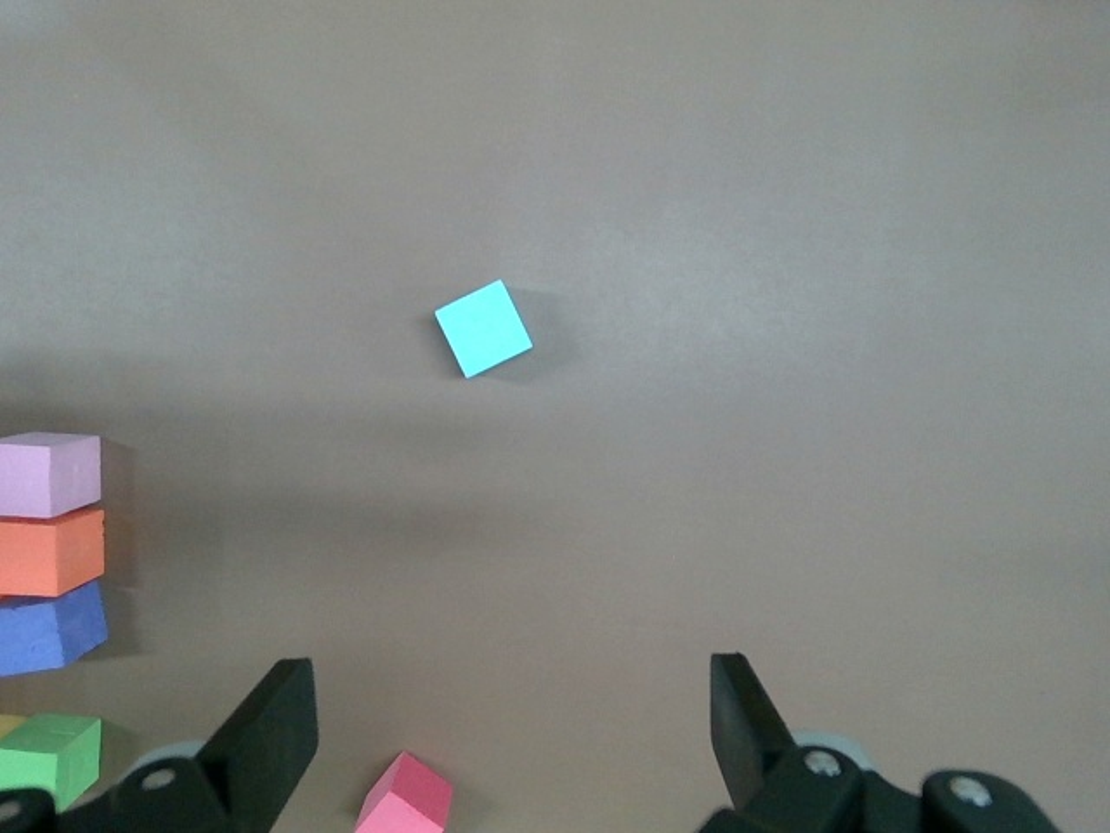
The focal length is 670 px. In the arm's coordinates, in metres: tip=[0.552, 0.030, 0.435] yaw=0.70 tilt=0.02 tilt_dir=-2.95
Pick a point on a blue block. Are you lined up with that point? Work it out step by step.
Blue block: pixel (483, 328)
Spot straight below the gripper: (551, 434)
Offset right in the picture ≈ -0.052 m
Offset up in the picture ≈ 0.092 m
Picture right, in the arm's axes = (cos(yaw), sin(yaw)) = (cos(0.70), sin(0.70)) = (0.765, 0.644)
Picture up, in the arm's axes = (-sin(yaw), cos(yaw)) = (-0.644, 0.765)
Move = offset right × picture right + offset up × picture up = -0.052 × (0.765, 0.644) + 0.092 × (-0.644, 0.765) = (-0.099, 0.037) m
Goal = tip + move = (0.552, 0.030) + (-0.099, 0.037) = (0.453, 0.067) m
Length of the move = √((-0.099)² + 0.037²) = 0.106 m
Lined up (within 0.02 m)? 0.106 ≥ 0.02, so no
